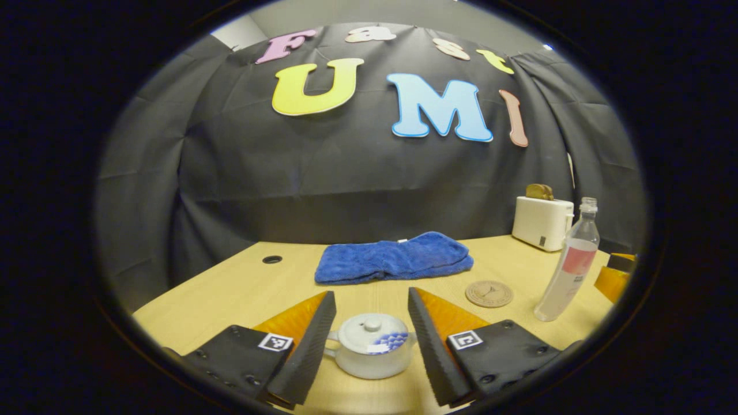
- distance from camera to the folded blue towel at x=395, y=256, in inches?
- Depth: 16.0 in.
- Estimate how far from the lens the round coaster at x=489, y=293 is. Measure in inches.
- I'd estimate 9.8 in.
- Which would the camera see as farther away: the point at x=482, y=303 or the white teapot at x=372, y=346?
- The farther one is the point at x=482, y=303.
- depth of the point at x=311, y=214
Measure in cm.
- It's about 58.0 cm away.
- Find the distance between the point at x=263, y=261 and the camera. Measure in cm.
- About 44.5 cm from the camera.
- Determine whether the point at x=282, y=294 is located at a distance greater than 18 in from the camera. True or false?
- false
